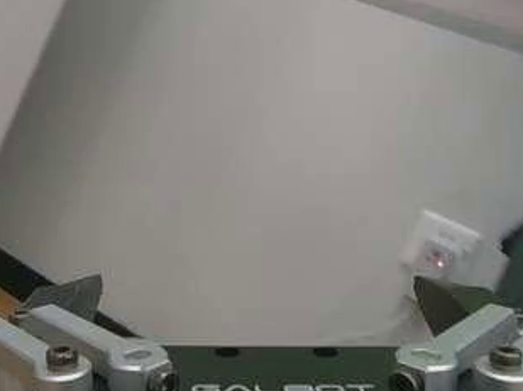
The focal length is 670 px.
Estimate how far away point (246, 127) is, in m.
1.048
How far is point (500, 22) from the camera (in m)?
0.930
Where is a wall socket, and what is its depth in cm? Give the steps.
Pixel: (440, 249)
Edges: (410, 237), (468, 264)
Apparent size = √((468 - 410)² + (264 - 237)²) = 64 px
Actual size ≈ 8.4 cm
Distance from the camera = focal length · actual size / apparent size = 670 · 8.4 / 64 = 87.9 cm
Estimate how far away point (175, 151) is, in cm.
108.8
